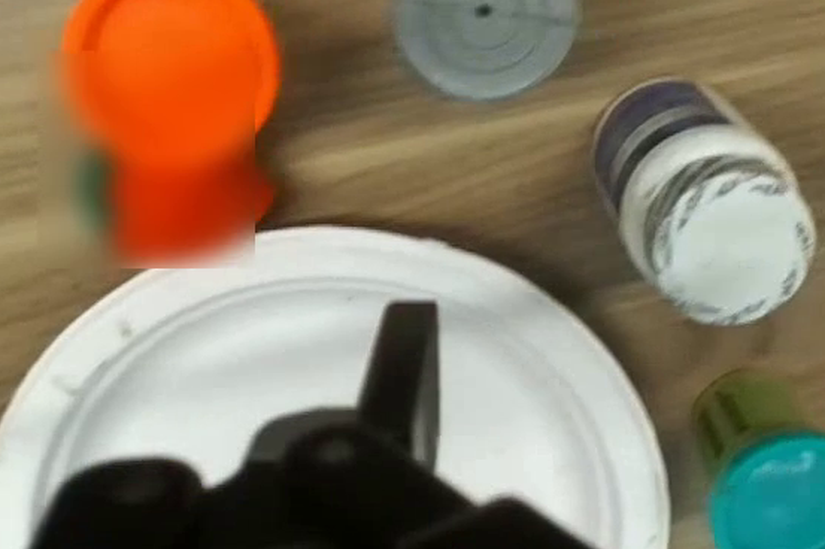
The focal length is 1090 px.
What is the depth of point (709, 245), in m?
0.261
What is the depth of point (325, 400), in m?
0.358
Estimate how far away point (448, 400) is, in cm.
36.0
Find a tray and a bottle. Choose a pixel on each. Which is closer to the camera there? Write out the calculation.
Tray: at (531, 402), depth ~ 36.0 cm
Bottle: at (704, 205), depth ~ 25.8 cm
Depths: 25.8 < 36.0
Answer: bottle
